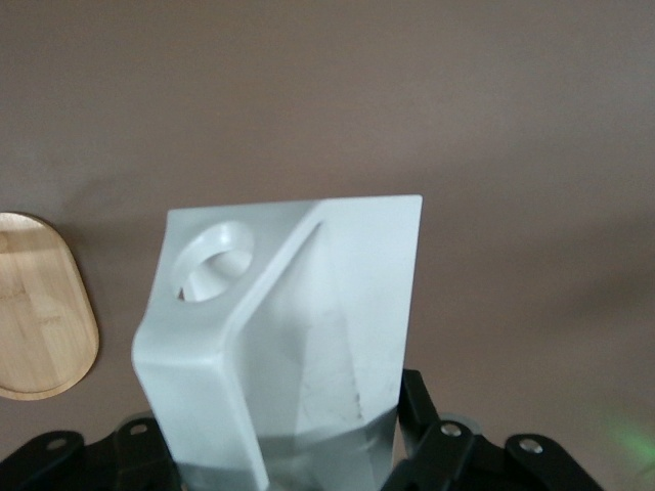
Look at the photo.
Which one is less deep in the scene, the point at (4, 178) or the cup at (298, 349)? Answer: the cup at (298, 349)
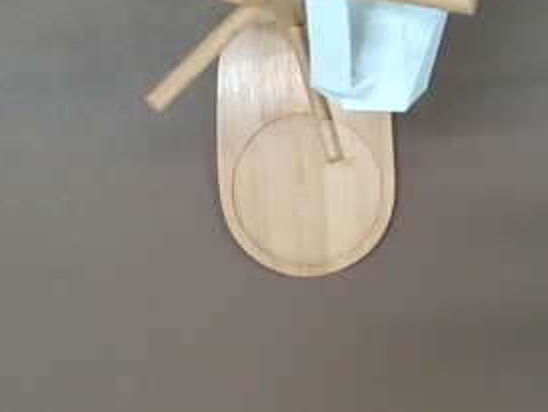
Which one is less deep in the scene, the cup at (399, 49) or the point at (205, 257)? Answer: the cup at (399, 49)
